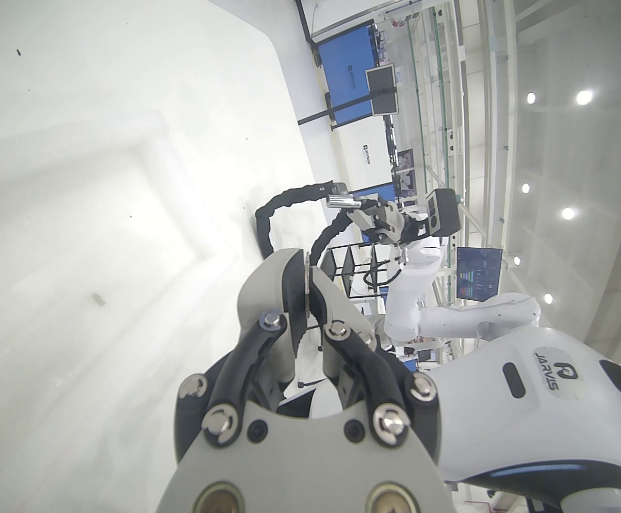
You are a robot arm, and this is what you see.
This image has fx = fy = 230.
Let me know the depth of the spot at pixel <310, 10>. (Unit: metres) A rough figure will do. -> 3.1
Is it the spot at pixel <114, 289> or the spot at pixel <528, 225> that's closer to the camera? -> spot at pixel <114, 289>
At what distance from the camera does the spot at pixel <143, 226> appear, in metres? A rough figure will do. -> 0.2
does the spot at pixel <298, 95> exceed 1 m in distance from the camera
Yes or no? -> yes
From this vantage point, how far off is the spot at pixel <281, 44>, in metres? A rough figure will do. -> 2.5
The spot at pixel <281, 44> to the spot at pixel <143, 226>, how far, in metres? A rough figure will do. -> 3.4
